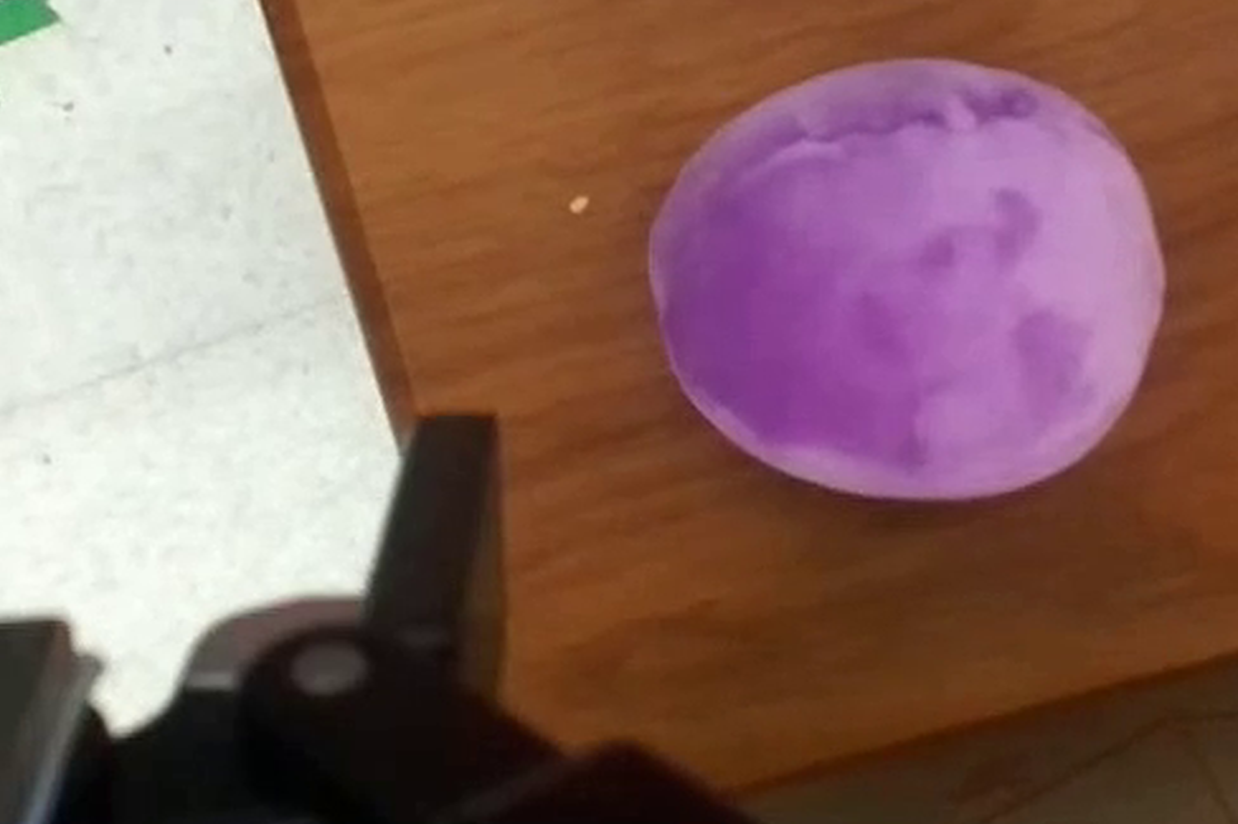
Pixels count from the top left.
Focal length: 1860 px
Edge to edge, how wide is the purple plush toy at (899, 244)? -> Approximately 6.7cm.
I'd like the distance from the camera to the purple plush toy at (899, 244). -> Approximately 23.3cm.
